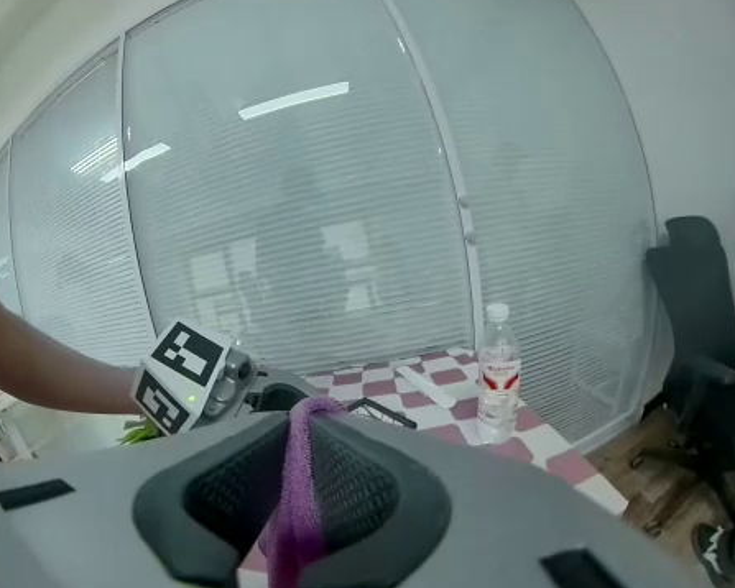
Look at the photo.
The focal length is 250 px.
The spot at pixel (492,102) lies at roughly 0.700 m from the camera.
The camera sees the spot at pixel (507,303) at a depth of 0.795 m.
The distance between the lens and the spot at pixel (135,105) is 0.544 m.
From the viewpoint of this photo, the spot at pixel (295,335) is 0.754 m away.
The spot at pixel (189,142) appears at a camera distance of 0.611 m.
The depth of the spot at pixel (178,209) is 0.644 m.
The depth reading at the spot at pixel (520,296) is 0.798 m.
